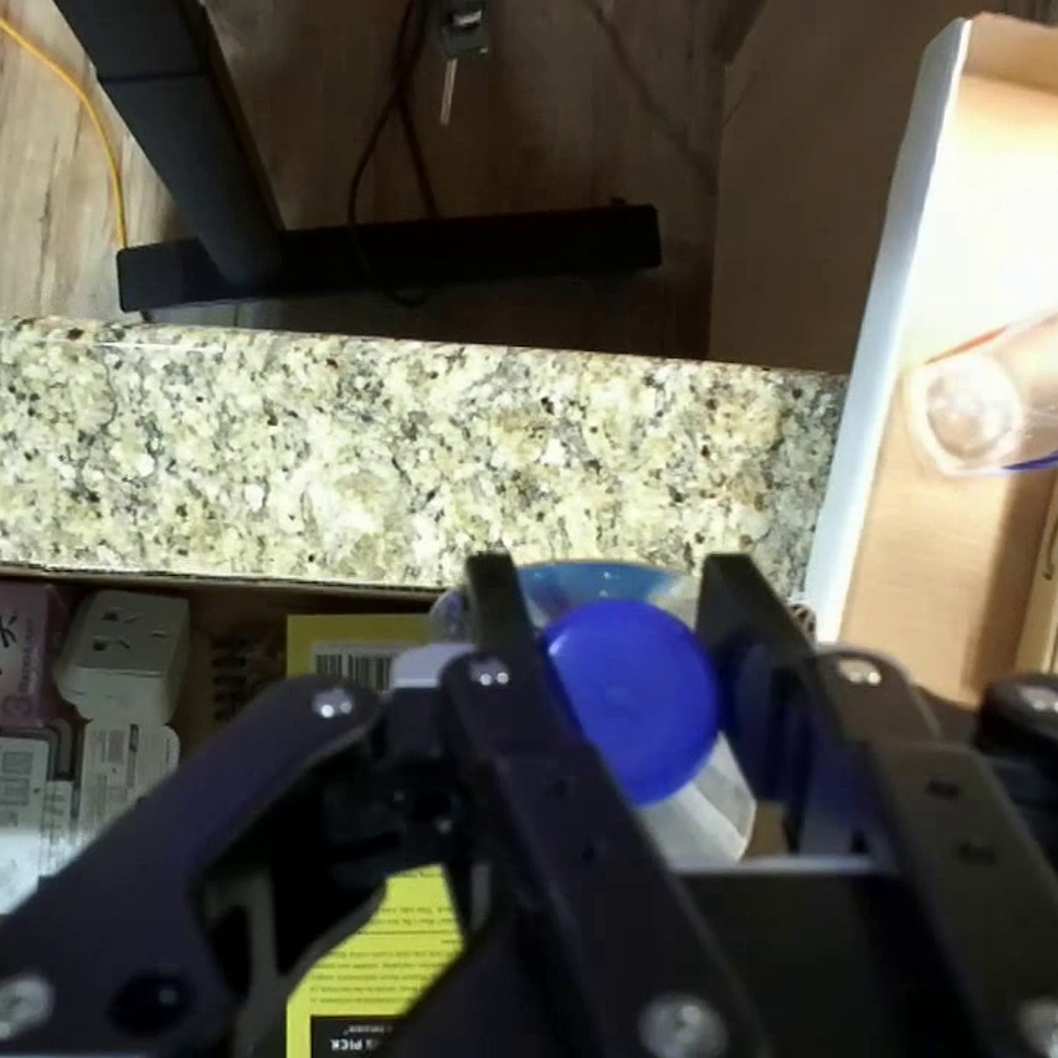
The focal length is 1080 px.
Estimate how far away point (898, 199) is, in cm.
52.3
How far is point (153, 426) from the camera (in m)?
0.525
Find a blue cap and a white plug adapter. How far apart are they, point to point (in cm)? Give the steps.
Blue cap: at (629, 659), depth: about 16.2 cm
White plug adapter: at (127, 637), depth: about 47.9 cm
Offset in the image plane: about 16.5 cm
Depth offset = 47.9 - 16.2 = 31.7 cm
Straight-line distance = sqrt(offset in the image plane^2 + depth offset^2) = sqrt(16.5^2 + 31.7^2) = 35.7 cm
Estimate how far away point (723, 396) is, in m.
0.534
